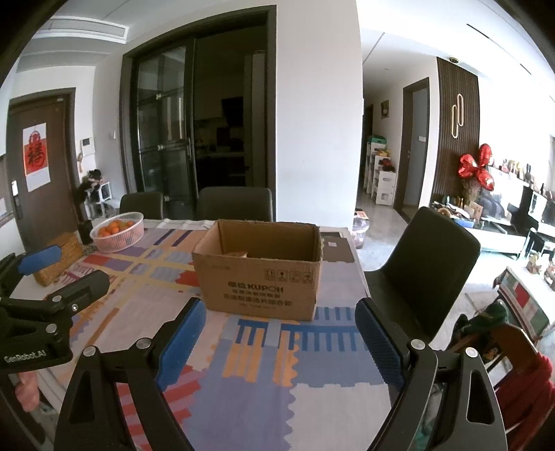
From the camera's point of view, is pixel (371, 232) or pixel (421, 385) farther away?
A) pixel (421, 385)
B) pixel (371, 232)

B

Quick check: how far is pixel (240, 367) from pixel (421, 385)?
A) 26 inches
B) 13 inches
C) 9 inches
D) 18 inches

B

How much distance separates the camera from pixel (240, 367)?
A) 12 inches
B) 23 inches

A

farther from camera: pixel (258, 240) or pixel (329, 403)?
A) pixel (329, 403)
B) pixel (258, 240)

B

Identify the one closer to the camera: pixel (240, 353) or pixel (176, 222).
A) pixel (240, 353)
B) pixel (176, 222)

A

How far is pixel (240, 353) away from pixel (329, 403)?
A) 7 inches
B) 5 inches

A

